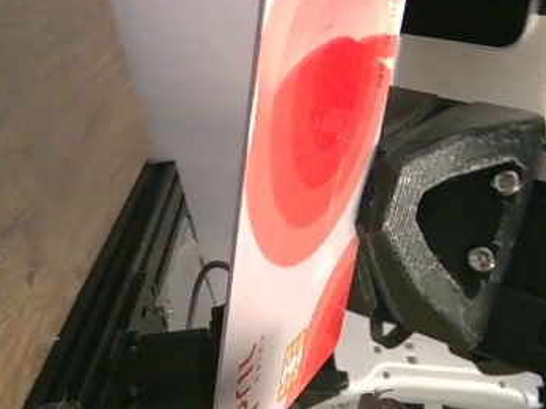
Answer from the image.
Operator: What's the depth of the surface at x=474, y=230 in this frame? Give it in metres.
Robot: I'd estimate 0.167 metres.
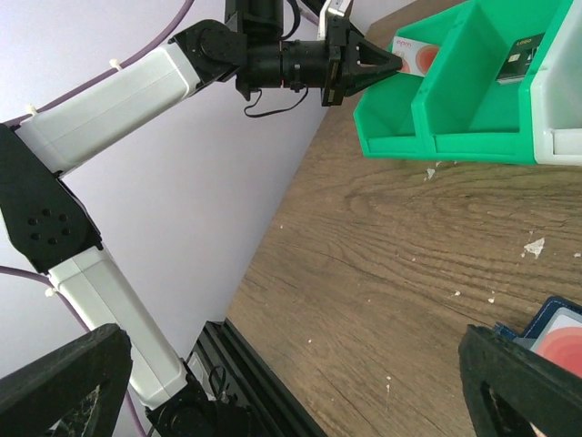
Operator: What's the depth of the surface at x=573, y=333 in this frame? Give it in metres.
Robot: I'd estimate 0.246 metres.
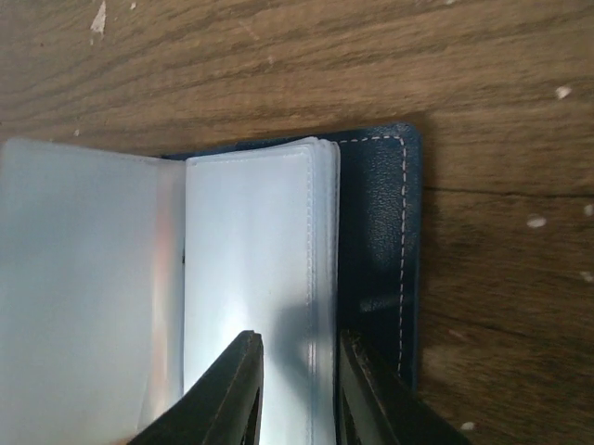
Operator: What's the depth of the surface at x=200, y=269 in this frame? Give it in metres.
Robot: I'd estimate 0.121 metres.
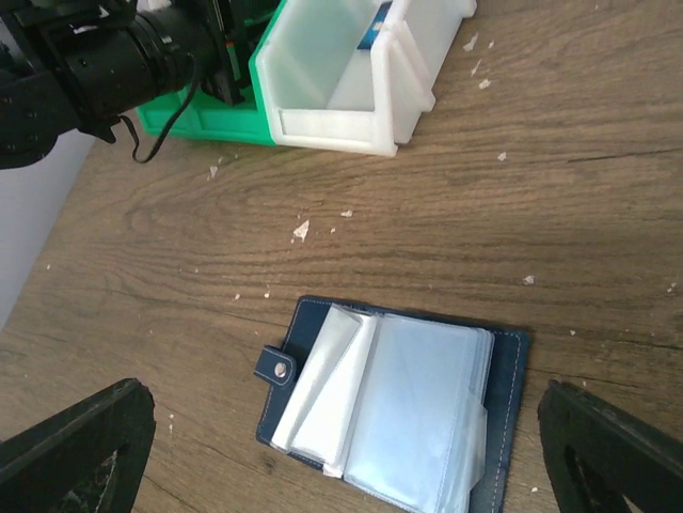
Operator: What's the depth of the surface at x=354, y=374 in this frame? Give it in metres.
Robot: I'd estimate 0.251 metres.
